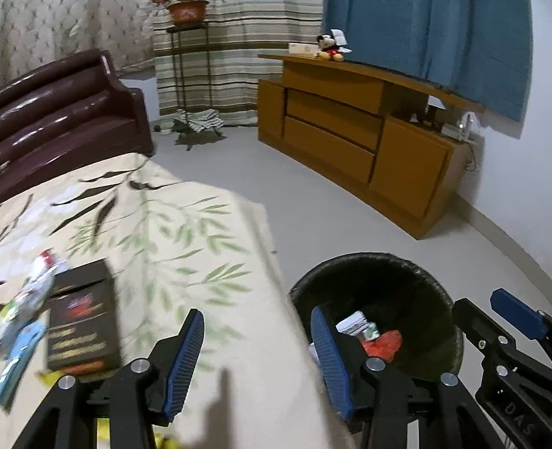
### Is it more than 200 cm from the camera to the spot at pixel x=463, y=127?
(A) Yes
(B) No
B

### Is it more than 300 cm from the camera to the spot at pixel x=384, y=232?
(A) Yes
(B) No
B

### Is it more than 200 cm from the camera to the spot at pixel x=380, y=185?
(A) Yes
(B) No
B

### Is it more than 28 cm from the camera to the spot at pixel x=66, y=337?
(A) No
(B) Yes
A

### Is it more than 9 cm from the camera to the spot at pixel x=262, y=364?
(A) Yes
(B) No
A

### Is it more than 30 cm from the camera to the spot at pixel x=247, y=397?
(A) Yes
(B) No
B

